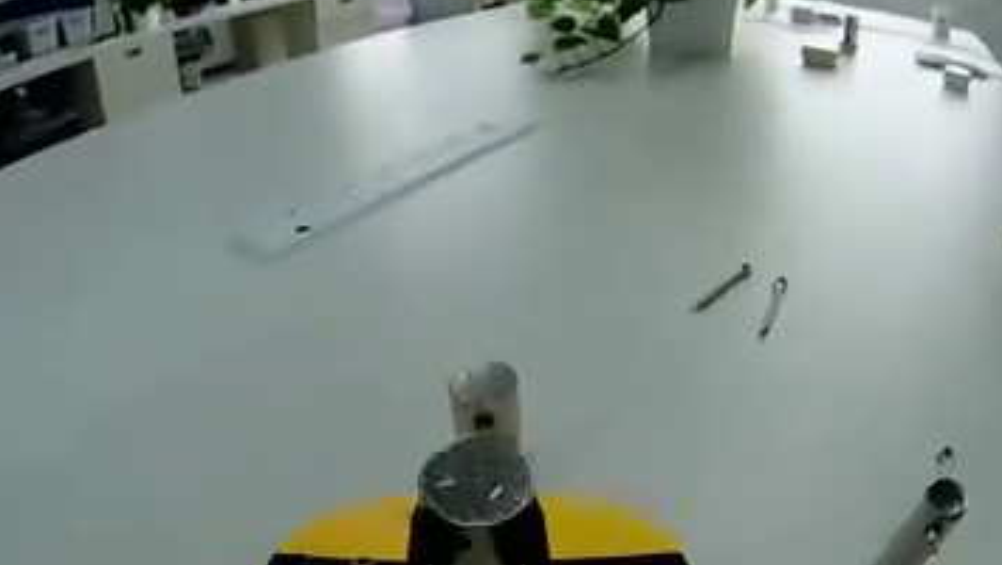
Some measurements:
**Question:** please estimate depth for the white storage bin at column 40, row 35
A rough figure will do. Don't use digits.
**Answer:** Three hundred sixty-three centimetres.

